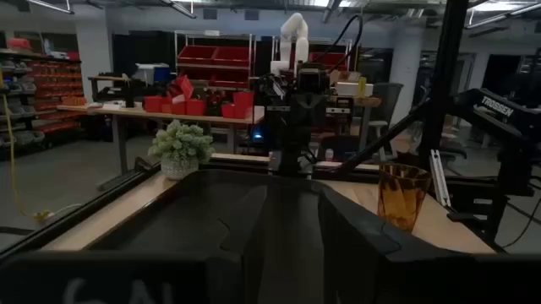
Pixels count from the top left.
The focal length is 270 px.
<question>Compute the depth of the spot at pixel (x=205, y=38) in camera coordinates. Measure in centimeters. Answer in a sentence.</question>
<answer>From the viewpoint of this photo, the spot at pixel (x=205, y=38) is 495.1 cm away.</answer>
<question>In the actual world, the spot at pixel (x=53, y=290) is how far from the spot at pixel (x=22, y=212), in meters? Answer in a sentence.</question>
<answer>The distance separating the spot at pixel (x=53, y=290) and the spot at pixel (x=22, y=212) is roughly 2.886 m.</answer>
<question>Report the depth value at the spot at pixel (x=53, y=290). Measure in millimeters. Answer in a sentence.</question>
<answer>From the lens, the spot at pixel (x=53, y=290) is about 34 mm away.</answer>
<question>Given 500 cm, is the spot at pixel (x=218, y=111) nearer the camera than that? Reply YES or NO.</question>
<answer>YES</answer>
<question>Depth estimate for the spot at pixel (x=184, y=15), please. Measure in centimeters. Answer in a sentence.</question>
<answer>The distance between the lens and the spot at pixel (x=184, y=15) is 494.7 cm.</answer>
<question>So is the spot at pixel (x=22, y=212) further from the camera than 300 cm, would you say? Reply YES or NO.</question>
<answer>NO</answer>
